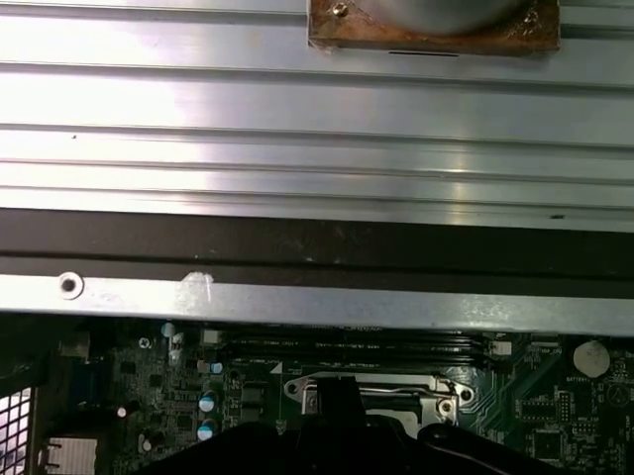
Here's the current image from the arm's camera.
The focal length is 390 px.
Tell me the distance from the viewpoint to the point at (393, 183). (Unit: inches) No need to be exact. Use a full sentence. From the viewpoint of this photo, the point at (393, 183) is 10 in away.
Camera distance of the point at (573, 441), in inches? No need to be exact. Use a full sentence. The distance between the lens and the point at (573, 441) is 8 in.
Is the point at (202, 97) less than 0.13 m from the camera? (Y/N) N
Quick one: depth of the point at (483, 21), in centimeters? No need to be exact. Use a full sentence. The point at (483, 21) is at a depth of 24 cm.
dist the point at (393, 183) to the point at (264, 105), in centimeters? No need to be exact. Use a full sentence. Taking depth into account, the point at (393, 183) and the point at (264, 105) are 10 cm apart.
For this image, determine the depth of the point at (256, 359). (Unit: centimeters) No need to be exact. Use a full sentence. The estimated depth of the point at (256, 359) from the camera is 21 cm.
